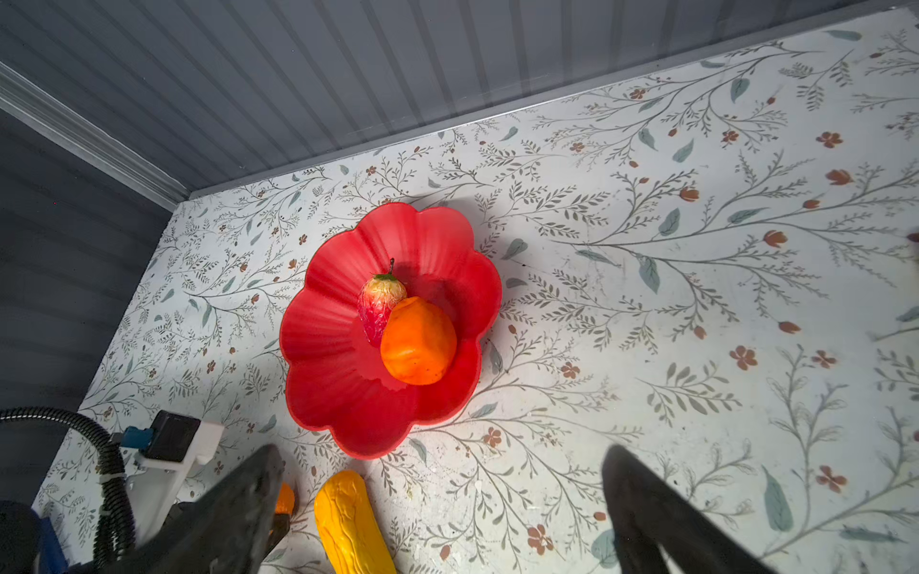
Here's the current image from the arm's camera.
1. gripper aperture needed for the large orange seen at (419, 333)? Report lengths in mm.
Looks like 68 mm.
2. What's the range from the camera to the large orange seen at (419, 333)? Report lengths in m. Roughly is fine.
Maybe 0.29 m.
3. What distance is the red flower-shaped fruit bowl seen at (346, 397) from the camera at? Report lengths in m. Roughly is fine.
Roughly 0.34 m.
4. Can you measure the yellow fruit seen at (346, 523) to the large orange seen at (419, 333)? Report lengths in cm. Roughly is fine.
The distance is about 16 cm.
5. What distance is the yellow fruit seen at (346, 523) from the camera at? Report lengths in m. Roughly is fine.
Close to 0.27 m.
